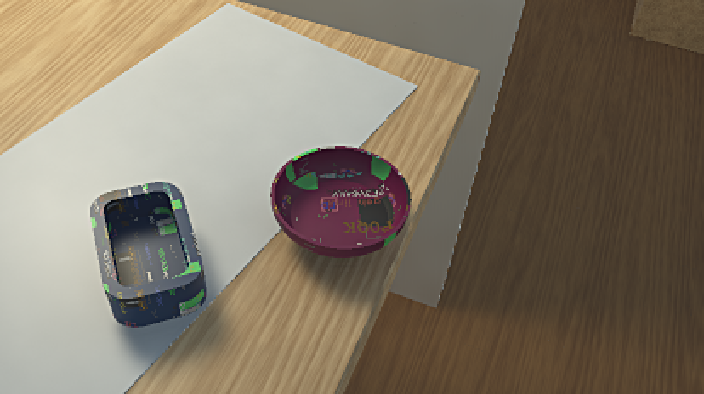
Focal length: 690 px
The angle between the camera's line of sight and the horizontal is 47°.
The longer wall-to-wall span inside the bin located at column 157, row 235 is 7.6 centimeters.
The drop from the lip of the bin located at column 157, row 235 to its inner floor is 2.3 centimeters.
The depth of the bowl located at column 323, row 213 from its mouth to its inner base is 2.2 centimeters.
